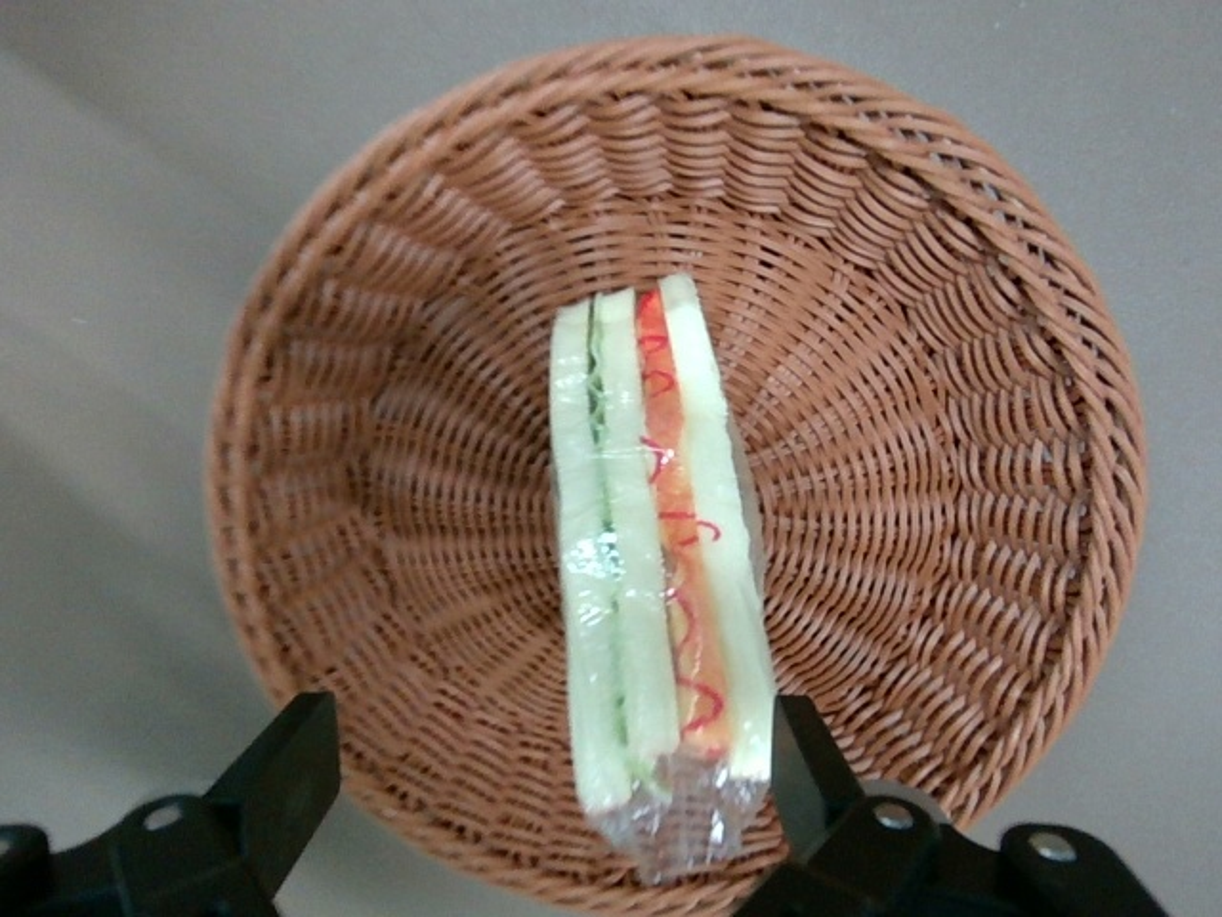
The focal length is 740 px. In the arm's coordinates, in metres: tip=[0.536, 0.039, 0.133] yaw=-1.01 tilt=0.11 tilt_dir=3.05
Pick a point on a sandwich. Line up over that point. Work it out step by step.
Sandwich: pixel (659, 595)
Where the gripper would land: (572, 659)
Gap right in the picture ≈ 0.021 m
Gap up in the picture ≈ 0.015 m
Picture right, in the arm's axes = (cos(yaw), sin(yaw)) = (cos(-1.01), sin(-1.01)) = (0.532, -0.847)
Picture up, in the arm's axes = (-sin(yaw), cos(yaw)) = (0.847, 0.532)
Move = gap right × picture right + gap up × picture up = 0.021 × (0.532, -0.847) + 0.015 × (0.847, 0.532) = (0.024, -0.010) m
Goal = tip + move = (0.536, 0.039) + (0.024, -0.010) = (0.560, 0.029) m
Distance to move = √(0.024² + (-0.010)²) = 0.026 m
Already lined up (within 0.02 m)? 0.026 ≥ 0.02, so no
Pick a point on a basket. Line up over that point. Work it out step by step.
Basket: pixel (382, 478)
Where the gripper would land: (572, 659)
Gap right in the picture ≈ -0.085 m
Gap up in the picture ≈ 0.018 m
Picture right, in the arm's axes = (cos(yaw), sin(yaw)) = (cos(-1.01), sin(-1.01)) = (0.532, -0.847)
Picture up, in the arm's axes = (-sin(yaw), cos(yaw)) = (0.847, 0.532)
Move = gap right × picture right + gap up × picture up = -0.085 × (0.532, -0.847) + 0.018 × (0.847, 0.532) = (-0.030, 0.082) m
Goal = tip + move = (0.536, 0.039) + (-0.030, 0.082) = (0.506, 0.121) m
Distance to move = √((-0.030)² + 0.082²) = 0.087 m
Already lined up (within 0.02 m)? 0.087 ≥ 0.02, so no
